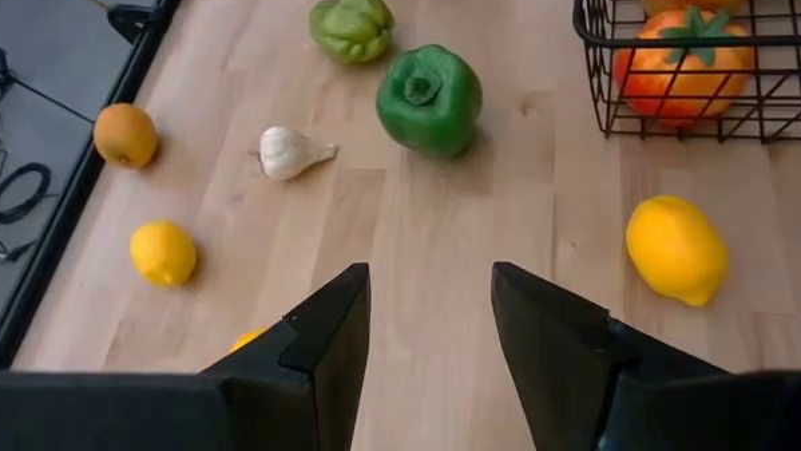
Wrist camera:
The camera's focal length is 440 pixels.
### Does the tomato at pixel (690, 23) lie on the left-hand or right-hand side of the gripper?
Right.

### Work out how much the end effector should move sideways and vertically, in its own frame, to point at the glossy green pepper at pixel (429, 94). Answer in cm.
Right 1.8 centimetres, up 3.0 centimetres.

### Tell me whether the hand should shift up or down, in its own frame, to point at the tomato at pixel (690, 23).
Up.

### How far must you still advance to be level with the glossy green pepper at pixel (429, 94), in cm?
22.8 centimetres.

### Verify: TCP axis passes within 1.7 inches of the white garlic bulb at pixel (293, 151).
No.

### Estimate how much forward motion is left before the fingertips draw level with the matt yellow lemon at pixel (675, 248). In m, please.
0.134 metres.

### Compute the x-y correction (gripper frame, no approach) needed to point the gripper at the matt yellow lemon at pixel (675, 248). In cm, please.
Right 15.7 centimetres, down 4.9 centimetres.

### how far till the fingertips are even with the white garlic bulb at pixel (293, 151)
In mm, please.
282 millimetres.

